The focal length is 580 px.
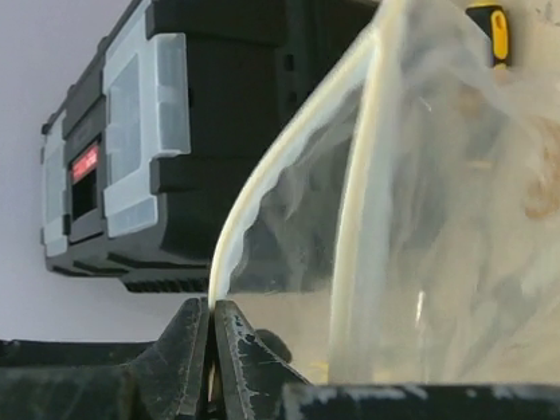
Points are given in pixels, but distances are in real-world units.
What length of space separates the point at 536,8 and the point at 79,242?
1.266 feet

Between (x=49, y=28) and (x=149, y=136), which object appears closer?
(x=149, y=136)

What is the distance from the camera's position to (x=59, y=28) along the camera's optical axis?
68.7 centimetres

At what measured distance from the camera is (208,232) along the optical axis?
12.63 inches

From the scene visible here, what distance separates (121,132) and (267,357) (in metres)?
0.304

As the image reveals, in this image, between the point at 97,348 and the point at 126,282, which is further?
the point at 126,282

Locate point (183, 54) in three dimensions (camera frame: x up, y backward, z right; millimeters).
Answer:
(88, -322, -55)

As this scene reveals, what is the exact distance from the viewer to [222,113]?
0.330 m

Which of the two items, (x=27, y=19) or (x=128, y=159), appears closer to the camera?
(x=128, y=159)

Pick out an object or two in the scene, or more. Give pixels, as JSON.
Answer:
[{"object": "zipper", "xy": [353, 207]}]

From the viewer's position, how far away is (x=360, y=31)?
0.386 meters

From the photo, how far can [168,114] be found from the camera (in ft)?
1.038

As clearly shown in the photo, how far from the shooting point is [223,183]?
1.059 feet

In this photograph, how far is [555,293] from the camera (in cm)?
33.8

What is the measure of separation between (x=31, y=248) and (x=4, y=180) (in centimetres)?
8.5

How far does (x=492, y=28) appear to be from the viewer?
356 millimetres

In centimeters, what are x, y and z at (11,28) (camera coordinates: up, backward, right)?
(21.7, -65.7, -32.2)

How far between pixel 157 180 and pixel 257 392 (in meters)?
0.237
